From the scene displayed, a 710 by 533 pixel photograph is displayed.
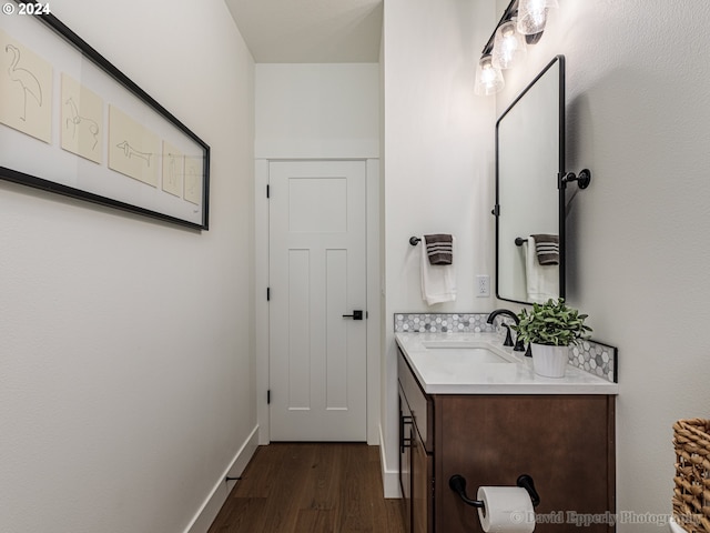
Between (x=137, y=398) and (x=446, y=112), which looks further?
(x=446, y=112)

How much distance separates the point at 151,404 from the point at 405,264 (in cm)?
135

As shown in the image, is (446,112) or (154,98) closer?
(154,98)

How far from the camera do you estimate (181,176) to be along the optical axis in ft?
4.98

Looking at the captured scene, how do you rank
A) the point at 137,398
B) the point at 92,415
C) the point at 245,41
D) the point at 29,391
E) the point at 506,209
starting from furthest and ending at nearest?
the point at 245,41 > the point at 506,209 > the point at 137,398 > the point at 92,415 > the point at 29,391

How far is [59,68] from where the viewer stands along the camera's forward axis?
885 millimetres

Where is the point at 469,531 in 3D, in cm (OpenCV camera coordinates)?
(35, 81, 111)

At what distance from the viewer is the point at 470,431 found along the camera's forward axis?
1.12 meters

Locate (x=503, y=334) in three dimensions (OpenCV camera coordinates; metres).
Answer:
(0.79, 0.36, 1.94)

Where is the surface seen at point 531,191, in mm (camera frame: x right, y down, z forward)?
(772, -327, 1587)

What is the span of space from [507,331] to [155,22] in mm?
1924

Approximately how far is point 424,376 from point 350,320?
1512 millimetres

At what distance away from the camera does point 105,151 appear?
1053 millimetres

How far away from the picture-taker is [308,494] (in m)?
2.04

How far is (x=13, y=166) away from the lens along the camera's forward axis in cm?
78

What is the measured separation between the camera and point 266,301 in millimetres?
2686

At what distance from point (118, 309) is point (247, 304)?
1.34 meters

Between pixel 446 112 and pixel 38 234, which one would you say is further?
pixel 446 112

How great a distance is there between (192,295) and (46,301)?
77 cm

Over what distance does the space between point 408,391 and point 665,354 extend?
3.01 ft

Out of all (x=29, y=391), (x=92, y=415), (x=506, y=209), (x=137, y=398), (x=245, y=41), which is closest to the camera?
(x=29, y=391)

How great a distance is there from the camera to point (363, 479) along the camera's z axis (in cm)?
220

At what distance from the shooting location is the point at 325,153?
8.72 ft
